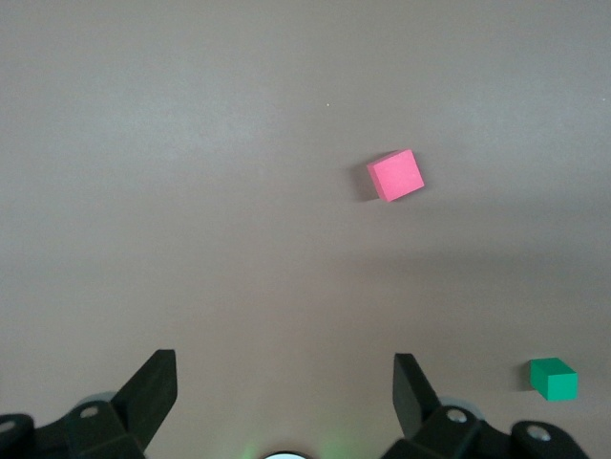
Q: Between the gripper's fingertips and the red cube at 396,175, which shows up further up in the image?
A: the red cube at 396,175
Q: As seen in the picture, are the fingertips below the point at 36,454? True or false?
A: false
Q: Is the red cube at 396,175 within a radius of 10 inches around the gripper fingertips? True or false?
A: false
